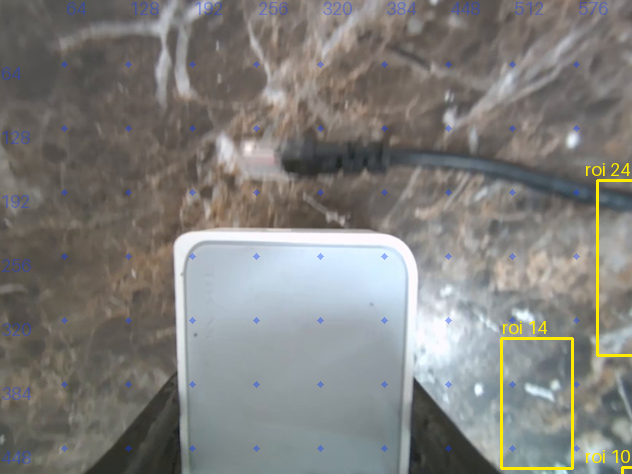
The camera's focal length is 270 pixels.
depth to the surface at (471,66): 9.3 cm
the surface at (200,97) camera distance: 9.2 cm
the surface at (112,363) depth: 10.0 cm
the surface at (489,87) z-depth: 9.4 cm
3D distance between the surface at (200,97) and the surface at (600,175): 13.7 cm
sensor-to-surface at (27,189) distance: 9.4 cm
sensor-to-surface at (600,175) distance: 9.7 cm
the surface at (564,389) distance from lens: 10.4 cm
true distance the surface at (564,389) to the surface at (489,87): 10.2 cm
